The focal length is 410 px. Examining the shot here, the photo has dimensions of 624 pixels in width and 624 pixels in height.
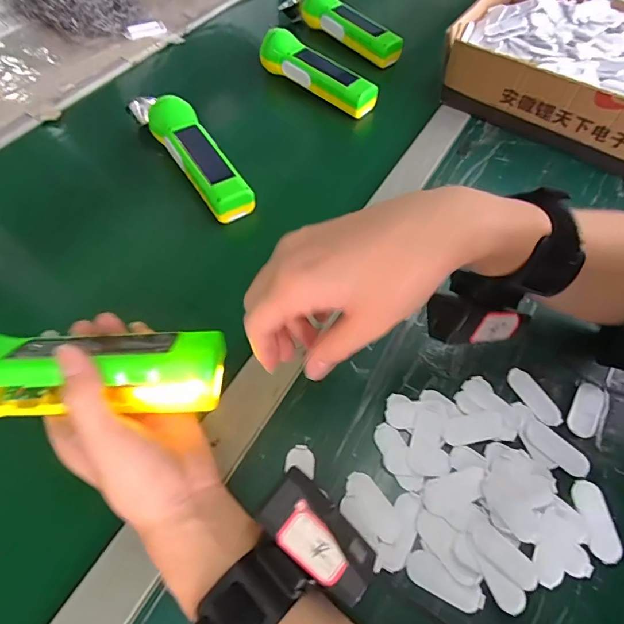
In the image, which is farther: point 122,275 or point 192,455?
point 122,275

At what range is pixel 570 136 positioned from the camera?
18.66 inches

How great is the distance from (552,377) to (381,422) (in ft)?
0.511

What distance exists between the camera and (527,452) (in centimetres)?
30.4

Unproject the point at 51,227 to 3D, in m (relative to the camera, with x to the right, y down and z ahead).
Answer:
(-0.366, -0.119, 0.577)

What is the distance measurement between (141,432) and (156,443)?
0.011 metres

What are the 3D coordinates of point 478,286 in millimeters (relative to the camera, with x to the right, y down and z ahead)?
(100, -15, 247)

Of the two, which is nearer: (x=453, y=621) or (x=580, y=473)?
(x=453, y=621)

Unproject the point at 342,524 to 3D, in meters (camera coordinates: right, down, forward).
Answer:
(0.017, 0.120, 0.231)

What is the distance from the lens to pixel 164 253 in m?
0.654

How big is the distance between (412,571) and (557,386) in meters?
0.191

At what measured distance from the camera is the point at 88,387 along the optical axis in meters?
0.216

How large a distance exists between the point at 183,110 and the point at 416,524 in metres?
0.460

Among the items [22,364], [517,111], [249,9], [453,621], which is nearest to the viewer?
[22,364]

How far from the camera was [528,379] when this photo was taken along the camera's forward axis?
336mm

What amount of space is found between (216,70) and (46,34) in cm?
34.7

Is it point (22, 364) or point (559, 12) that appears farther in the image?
point (559, 12)

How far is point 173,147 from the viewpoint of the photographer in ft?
1.426

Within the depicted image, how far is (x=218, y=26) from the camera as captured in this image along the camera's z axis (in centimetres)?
81.8

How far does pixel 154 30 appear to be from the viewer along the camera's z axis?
0.603 metres

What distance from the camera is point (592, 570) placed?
0.269 m

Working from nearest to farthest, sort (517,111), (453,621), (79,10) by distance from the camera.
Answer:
(453,621) → (517,111) → (79,10)

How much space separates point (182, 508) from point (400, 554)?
145 millimetres
